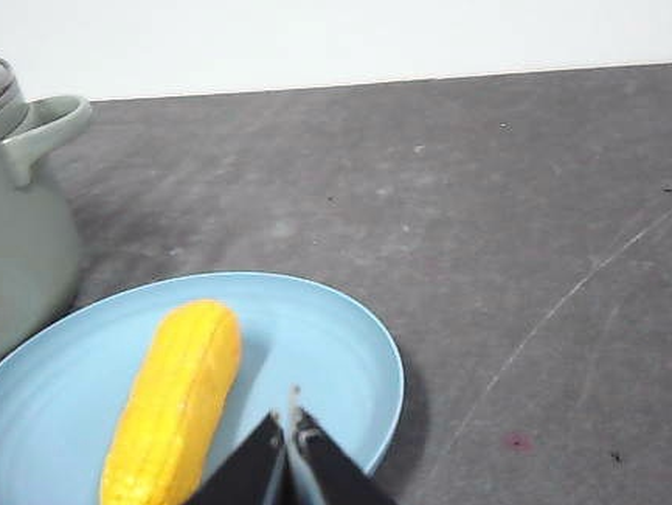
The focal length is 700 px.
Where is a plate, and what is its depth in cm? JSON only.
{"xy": [30, 438], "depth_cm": 32.9}
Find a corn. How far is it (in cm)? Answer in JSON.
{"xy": [154, 465], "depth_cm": 26.4}
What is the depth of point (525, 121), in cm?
60.7
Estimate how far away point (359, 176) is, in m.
0.560
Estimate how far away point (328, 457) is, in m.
0.108
